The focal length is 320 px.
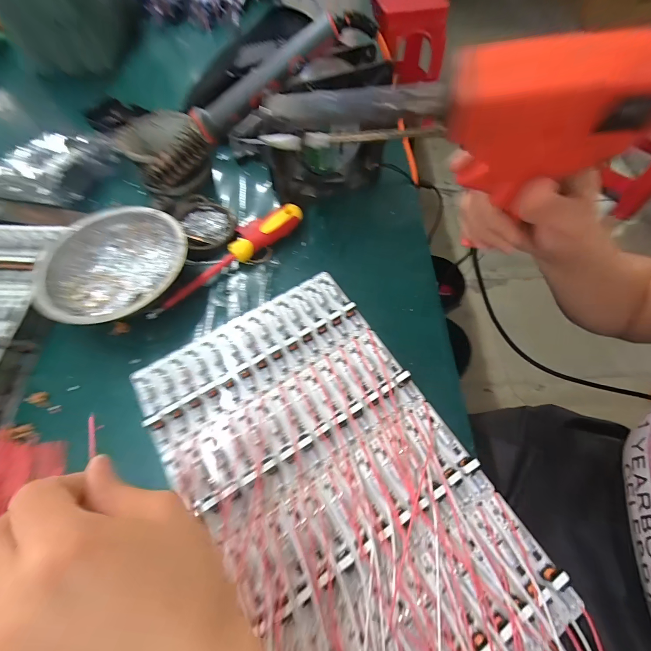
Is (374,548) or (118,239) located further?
(118,239)

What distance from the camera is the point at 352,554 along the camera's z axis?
0.667 feet

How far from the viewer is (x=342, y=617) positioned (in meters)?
0.198

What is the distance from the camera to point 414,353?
28.1cm

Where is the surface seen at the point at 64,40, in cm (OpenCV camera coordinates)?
(-40.3, -44.1, 49.6)

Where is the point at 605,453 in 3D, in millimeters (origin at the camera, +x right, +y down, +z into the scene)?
(301, 138, 345)

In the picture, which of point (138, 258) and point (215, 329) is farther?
point (138, 258)

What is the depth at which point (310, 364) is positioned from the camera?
0.271 m

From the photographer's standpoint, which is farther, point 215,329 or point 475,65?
point 215,329

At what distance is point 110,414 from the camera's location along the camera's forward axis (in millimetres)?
258

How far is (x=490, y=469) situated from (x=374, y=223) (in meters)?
0.301

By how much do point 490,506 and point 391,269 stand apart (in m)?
0.213

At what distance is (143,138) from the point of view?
1.271 feet

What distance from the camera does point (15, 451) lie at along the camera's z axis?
0.800 feet

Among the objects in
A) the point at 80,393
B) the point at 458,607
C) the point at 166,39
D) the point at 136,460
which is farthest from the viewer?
the point at 166,39

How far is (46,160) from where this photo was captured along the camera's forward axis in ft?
1.340

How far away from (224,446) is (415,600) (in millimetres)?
161

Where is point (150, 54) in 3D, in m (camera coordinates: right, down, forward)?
(-0.371, -0.574, 0.679)

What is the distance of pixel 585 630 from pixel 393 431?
156 millimetres

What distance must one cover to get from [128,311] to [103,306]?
5.2cm

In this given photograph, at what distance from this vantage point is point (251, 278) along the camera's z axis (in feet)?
1.042

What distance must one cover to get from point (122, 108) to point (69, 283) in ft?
0.971

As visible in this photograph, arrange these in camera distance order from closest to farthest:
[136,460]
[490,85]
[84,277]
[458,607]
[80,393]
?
[490,85] < [458,607] < [136,460] < [80,393] < [84,277]
